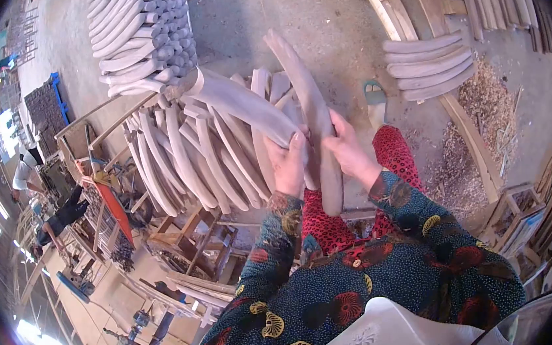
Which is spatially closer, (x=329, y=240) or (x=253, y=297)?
(x=253, y=297)

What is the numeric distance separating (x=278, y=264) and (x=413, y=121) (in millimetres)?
1011

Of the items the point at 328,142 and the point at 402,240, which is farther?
the point at 328,142

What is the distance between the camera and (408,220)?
302 millimetres

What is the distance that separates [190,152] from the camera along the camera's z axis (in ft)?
2.244

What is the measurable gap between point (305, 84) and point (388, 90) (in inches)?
28.37

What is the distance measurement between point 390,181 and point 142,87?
89.7cm

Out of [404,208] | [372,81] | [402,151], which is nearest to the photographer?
[404,208]

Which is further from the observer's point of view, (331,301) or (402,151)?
(402,151)

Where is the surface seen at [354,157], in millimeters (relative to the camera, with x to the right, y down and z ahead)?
(135, -25, 332)

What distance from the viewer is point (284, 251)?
1.177ft

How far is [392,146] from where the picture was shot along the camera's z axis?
594 millimetres

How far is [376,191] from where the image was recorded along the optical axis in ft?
1.087

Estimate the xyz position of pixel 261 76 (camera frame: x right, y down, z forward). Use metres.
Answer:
(-0.043, -0.281, 0.549)

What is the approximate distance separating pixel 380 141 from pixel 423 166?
59.6 centimetres

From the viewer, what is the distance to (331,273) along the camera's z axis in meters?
0.243

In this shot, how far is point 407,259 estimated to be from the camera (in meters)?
0.196

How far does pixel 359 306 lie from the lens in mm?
174

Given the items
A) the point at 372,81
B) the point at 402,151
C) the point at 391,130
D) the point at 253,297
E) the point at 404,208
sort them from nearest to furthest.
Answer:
the point at 253,297 → the point at 404,208 → the point at 402,151 → the point at 391,130 → the point at 372,81

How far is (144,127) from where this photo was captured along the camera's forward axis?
0.580 meters

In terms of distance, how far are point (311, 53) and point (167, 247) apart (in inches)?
59.98

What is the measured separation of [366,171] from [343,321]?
0.254m

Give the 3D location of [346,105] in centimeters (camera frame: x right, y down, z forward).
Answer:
(35.3, -33.1, 93.1)
